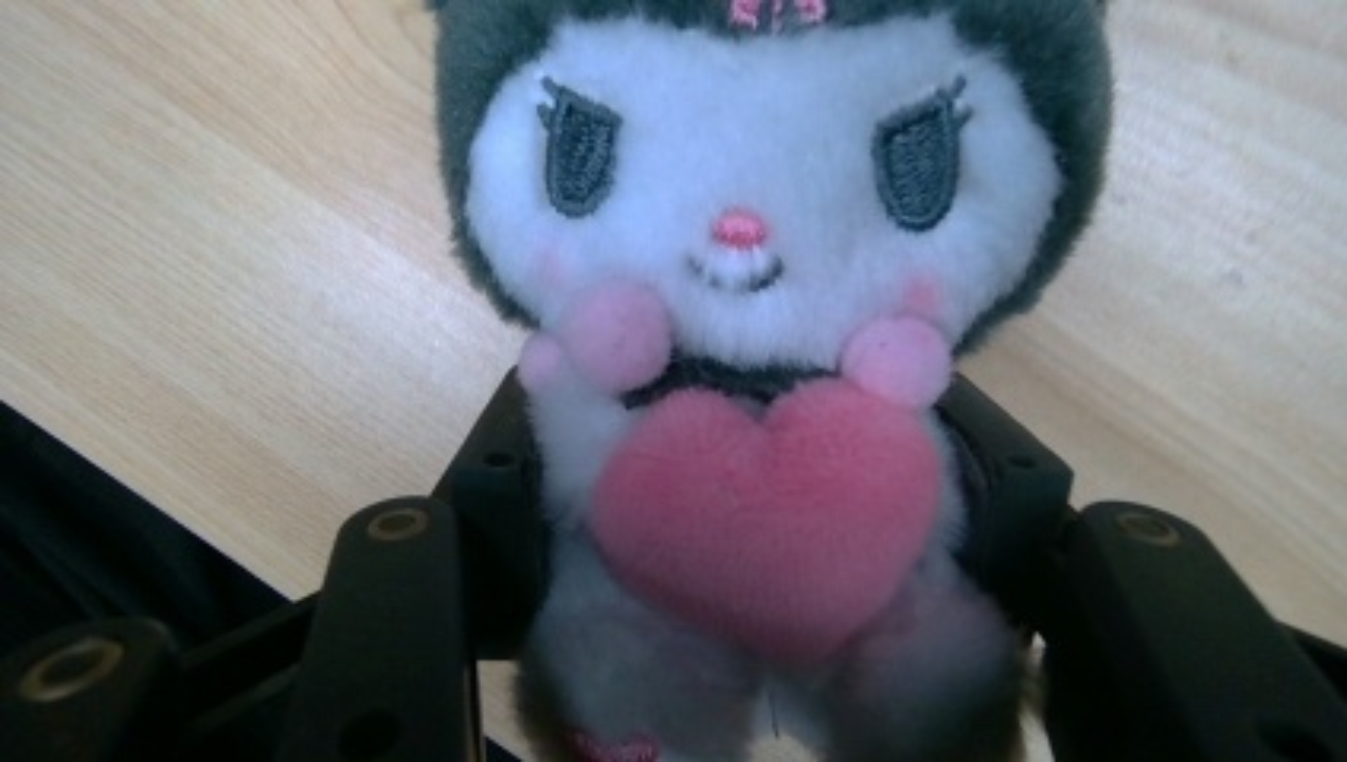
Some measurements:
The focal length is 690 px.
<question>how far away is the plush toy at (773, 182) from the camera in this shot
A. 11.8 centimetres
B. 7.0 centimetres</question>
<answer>B</answer>
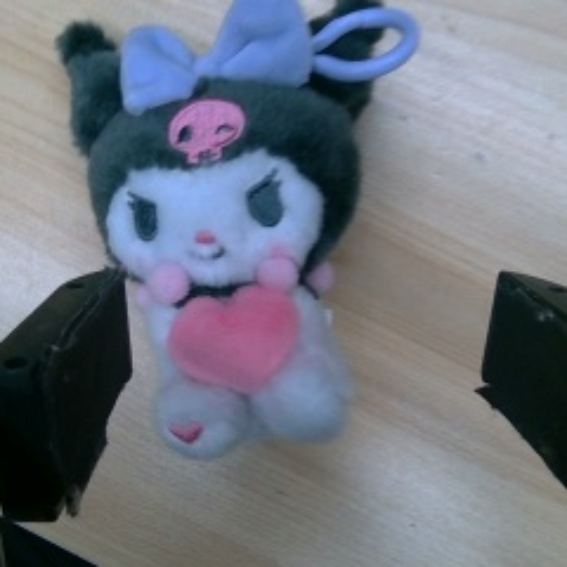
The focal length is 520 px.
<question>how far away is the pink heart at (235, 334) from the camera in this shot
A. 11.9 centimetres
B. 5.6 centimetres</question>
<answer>A</answer>
